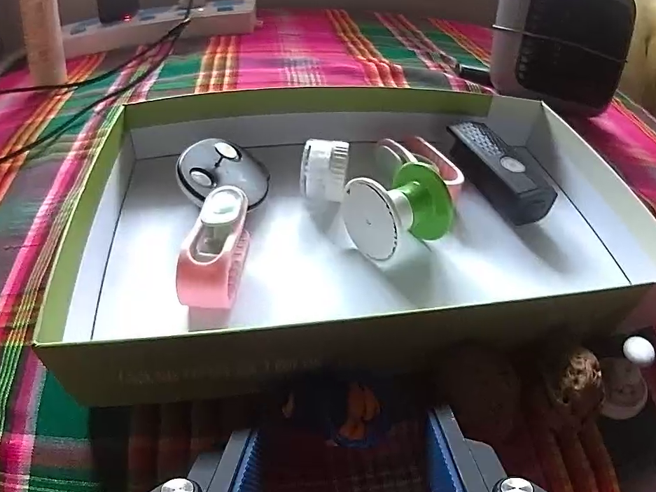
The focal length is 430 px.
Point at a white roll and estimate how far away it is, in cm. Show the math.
Position in the image: (322, 166)
Edge pixels: (321, 205), (326, 140)
Apparent size = √((326 - 321)² + (205 - 140)²) = 65 px
Actual size ≈ 2.8 cm
Distance = focal length · actual size / apparent size = 430 · 2.8 / 65 = 18.5 cm
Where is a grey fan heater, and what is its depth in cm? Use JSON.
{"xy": [563, 31], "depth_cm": 25.1}
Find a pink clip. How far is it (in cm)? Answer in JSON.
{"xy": [213, 255], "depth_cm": 14.2}
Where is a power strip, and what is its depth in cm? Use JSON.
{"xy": [155, 24], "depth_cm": 33.9}
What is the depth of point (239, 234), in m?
0.15
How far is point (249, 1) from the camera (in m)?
0.38
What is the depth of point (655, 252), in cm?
16.1
